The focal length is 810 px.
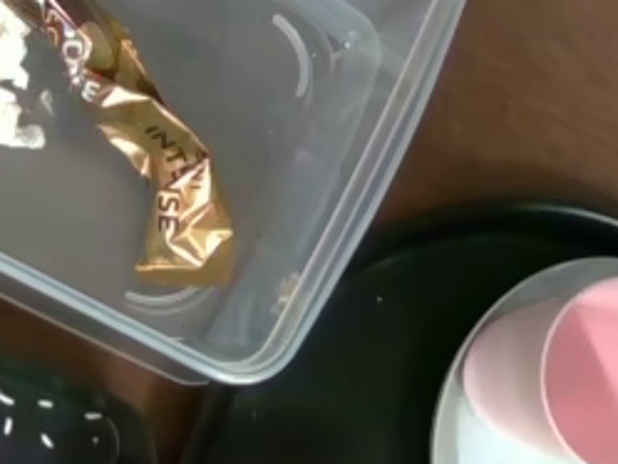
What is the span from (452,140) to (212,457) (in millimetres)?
193

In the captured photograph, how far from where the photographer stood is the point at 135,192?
346 mm

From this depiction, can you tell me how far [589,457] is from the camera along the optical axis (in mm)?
302

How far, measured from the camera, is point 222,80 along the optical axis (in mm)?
367

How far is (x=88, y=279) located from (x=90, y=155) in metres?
0.053

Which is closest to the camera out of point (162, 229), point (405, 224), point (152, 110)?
point (152, 110)

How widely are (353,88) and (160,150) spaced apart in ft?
0.350

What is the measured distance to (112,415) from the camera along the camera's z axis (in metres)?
0.330

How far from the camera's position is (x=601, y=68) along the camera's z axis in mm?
442

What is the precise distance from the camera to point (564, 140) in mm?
428

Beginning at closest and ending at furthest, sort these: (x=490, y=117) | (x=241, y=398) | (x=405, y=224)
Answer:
(x=241, y=398)
(x=405, y=224)
(x=490, y=117)

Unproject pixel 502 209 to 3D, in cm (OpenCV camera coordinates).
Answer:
(9.0, -1.0, 38.8)

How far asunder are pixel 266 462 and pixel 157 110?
158 millimetres

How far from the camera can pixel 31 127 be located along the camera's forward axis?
0.322m

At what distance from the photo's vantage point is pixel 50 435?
12.66 inches

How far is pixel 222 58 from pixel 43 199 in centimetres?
10.3

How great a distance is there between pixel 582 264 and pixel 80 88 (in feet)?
0.793

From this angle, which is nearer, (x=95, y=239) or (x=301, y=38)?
(x=95, y=239)

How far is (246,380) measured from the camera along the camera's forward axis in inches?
9.75

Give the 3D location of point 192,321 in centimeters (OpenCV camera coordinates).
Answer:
(-5.1, 3.8, 34.3)

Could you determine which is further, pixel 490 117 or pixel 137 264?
pixel 490 117

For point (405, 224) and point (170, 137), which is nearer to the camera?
point (170, 137)

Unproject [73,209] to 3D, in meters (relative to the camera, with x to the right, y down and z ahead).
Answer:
(-0.100, -0.009, 0.337)
